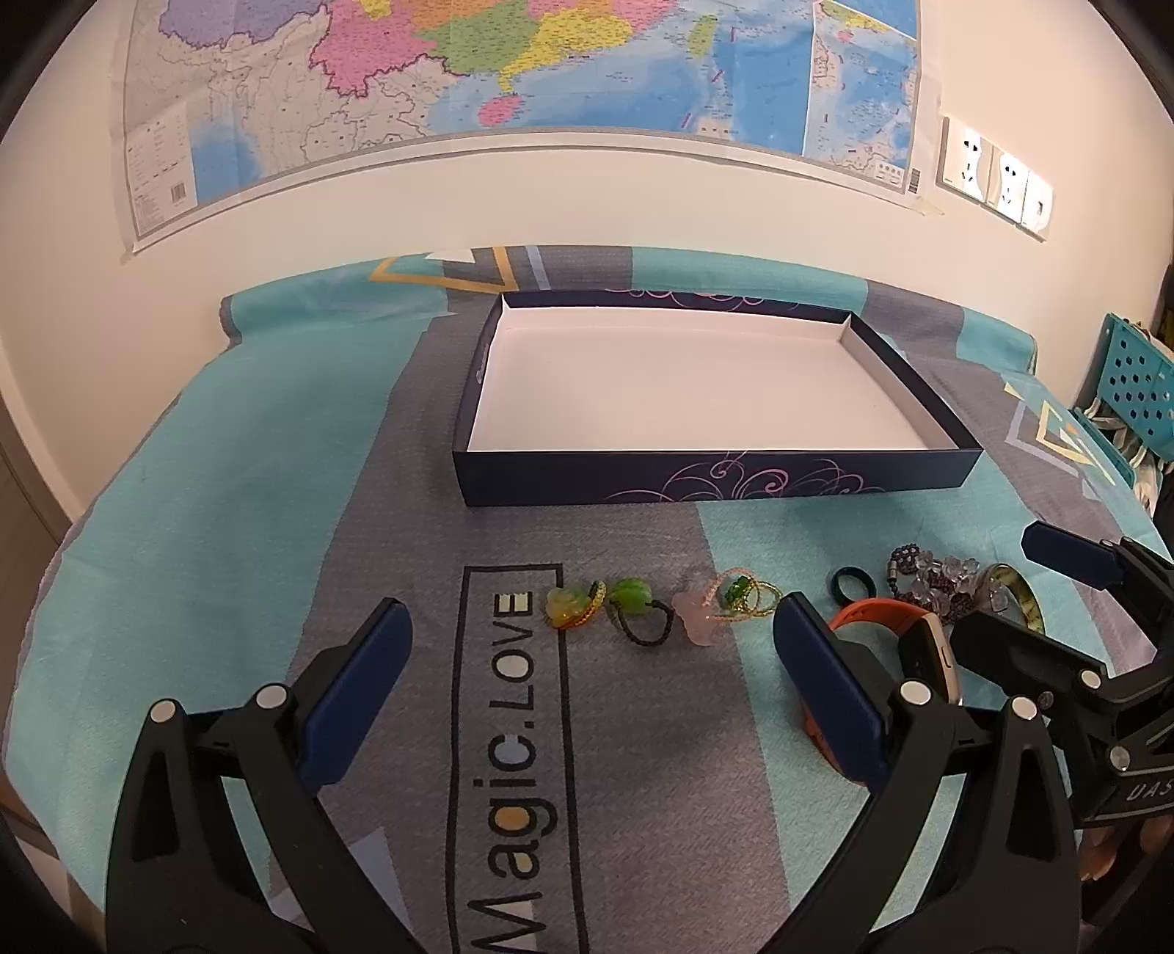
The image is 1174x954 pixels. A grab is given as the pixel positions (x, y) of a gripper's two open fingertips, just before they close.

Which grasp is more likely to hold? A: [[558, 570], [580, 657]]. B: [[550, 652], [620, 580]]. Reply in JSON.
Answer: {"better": "A", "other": "blocked"}

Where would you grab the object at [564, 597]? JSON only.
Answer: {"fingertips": [[568, 571], [586, 654]]}

